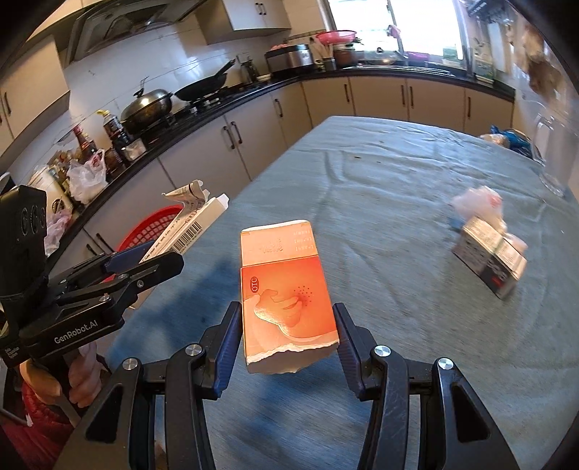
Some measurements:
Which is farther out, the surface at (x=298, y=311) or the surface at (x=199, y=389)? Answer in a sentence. Given the surface at (x=298, y=311) and the surface at (x=199, y=389), the farther one from the lens is the surface at (x=298, y=311).
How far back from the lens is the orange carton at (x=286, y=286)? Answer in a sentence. The range from the camera to the orange carton at (x=286, y=286) is 116 mm.
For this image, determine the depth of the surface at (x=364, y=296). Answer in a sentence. The surface at (x=364, y=296) appears at a camera distance of 182 mm.
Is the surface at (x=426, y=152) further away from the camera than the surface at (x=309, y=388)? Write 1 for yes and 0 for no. 1
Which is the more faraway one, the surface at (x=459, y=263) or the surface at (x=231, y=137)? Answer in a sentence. Of the surface at (x=459, y=263) and the surface at (x=231, y=137), the more distant from the viewpoint is the surface at (x=231, y=137).
